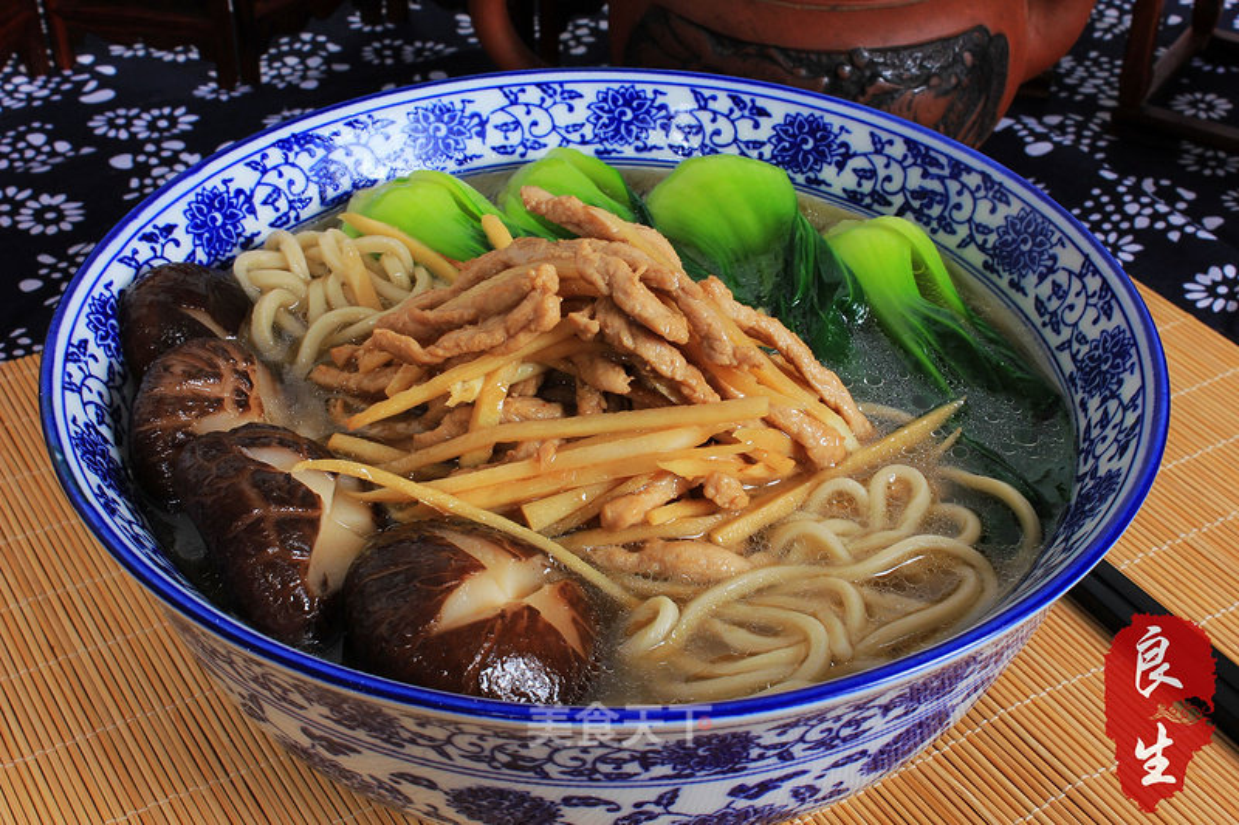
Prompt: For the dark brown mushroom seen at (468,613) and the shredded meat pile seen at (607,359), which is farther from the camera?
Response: shredded meat pile

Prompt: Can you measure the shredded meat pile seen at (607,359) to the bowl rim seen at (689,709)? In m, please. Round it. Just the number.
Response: 0.10

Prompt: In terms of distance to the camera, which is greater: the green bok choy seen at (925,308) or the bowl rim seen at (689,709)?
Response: green bok choy

